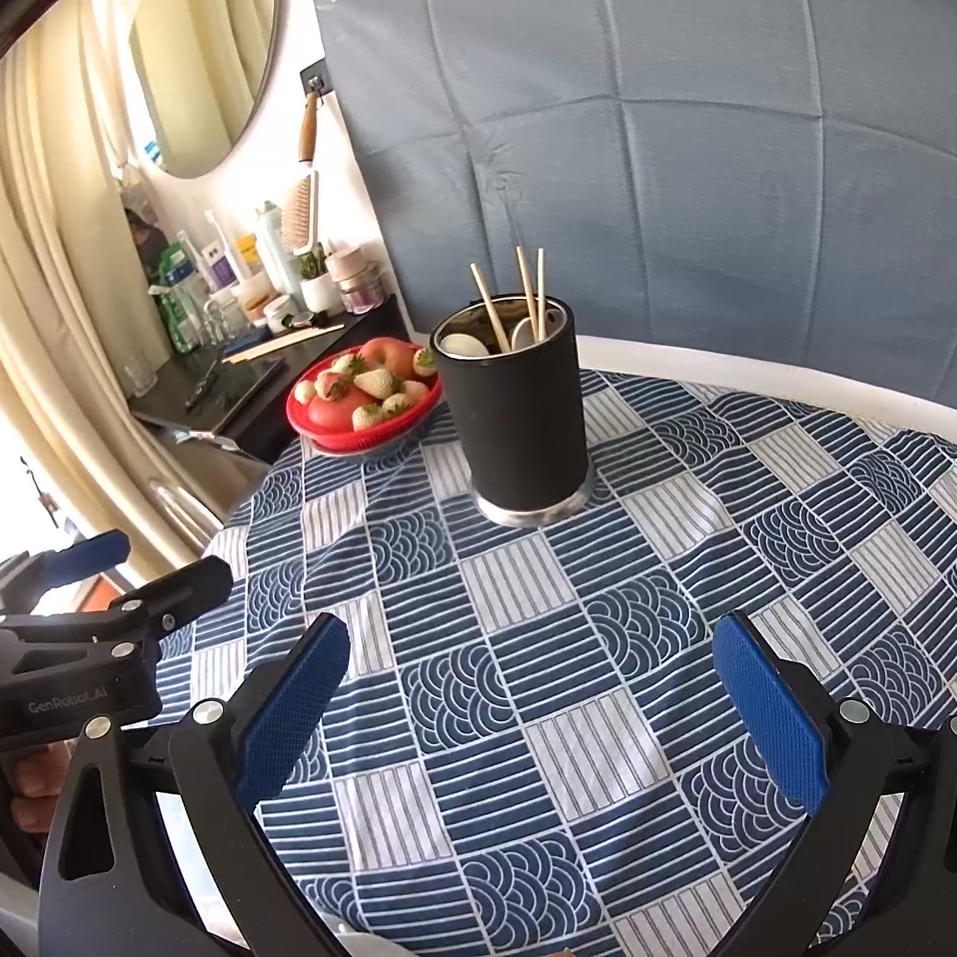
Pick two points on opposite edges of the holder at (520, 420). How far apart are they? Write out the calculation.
Real size ≈ 9.6 cm
Edge pixels: (455, 421), (582, 405)
Apparent size = √((582 − 455)² + (421 − 405)²) = 128 px
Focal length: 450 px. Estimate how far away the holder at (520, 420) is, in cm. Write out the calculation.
Distance from the camera = focal length × real size ÷ apparent size = 450 × 9.6 ÷ 128 = 33.8 cm
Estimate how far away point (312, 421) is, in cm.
42.0
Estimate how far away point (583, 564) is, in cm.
35.1
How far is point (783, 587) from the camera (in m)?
0.301
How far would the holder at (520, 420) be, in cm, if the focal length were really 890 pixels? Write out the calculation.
Distance from the camera = focal length × real size ÷ apparent size = 890 × 9.6 ÷ 128 = 66.8 cm
